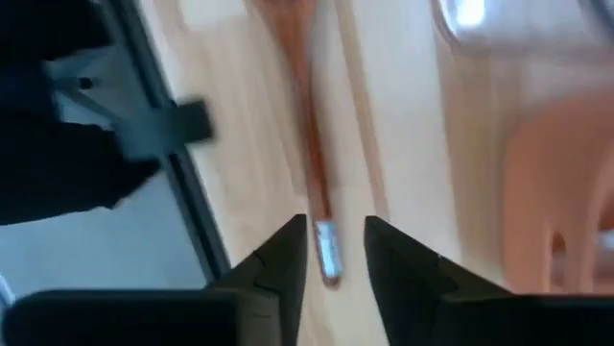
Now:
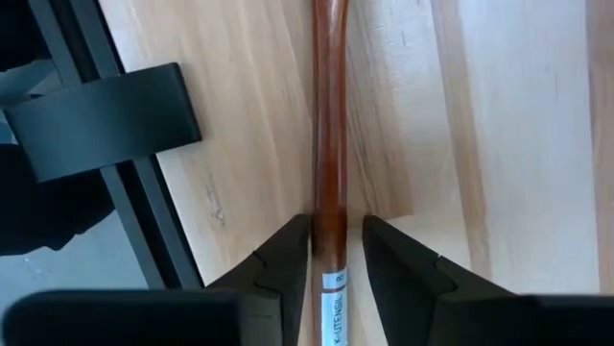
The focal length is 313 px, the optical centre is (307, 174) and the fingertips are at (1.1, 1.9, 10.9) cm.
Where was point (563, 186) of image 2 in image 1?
[429, 179]
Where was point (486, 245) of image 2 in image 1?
[386, 210]
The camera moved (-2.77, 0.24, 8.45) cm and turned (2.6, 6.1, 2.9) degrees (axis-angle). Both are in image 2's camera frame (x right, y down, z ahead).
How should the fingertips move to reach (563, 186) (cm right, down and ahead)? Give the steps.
In image 1: (429, 179)
Lens distortion: small
Without the rotation = (429, 179) rotated by (-2.6, -6.1, -2.9) degrees = (393, 188)
Disparity in x = 393 − 563 = -170 px
Pixels from centre = 393 − 307 = 86 px
Depth = (focal length × move right − pixels from centre × move ahead) / disparity = (313 × (-2.77) − 86 × 8.45) / (-170) = (-867.01 − 726.7) / (-170) = -1593.71 / (-170) = 9.4 cm
Right of the camera ≈ 7.8 cm
Down from the camera ≈ 0.4 cm
From the fingertips = (right, down, depth) − fingertips = (7.8, 0.4, 9.4) − (1.1, 1.9, 10.9) = (6.7, -1.5, -1.5) cm
Is that point where the fingertips would close? no
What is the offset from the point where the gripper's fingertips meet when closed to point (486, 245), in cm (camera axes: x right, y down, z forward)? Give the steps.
In image 1: (386, 210)
Lens distortion: small
Without the rotation = (386, 210) rotated by (-2.6, -6.1, -2.9) degrees = (354, 220)
Disparity in x = 354 − 486 = -132 px
Pixels from centre = 354 − 307 = 47 px
Depth = (focal length × move right − pixels from centre × move ahead) / disparity = (313 × (-2.77) − 47 × 8.45) / (-132) = (-867.01 − 397.15) / (-132) = -1264.16 / (-132) = 9.6 cm
Right of the camera = (x − centre x) × depth / focal length = (486 − 307) × 9.6 / 313 = 5.5 cm
Down from the camera = (y − centre y) × depth / focal length = (245 − 174) × 9.6 / 313 = 2.2 cm
From the fingertips = (right, down, depth) − fingertips = (5.5, 2.2, 9.6) − (1.1, 1.9, 10.9) = (4.4, 0.3, -1.3) cm
Is that point where the fingertips would close? maybe
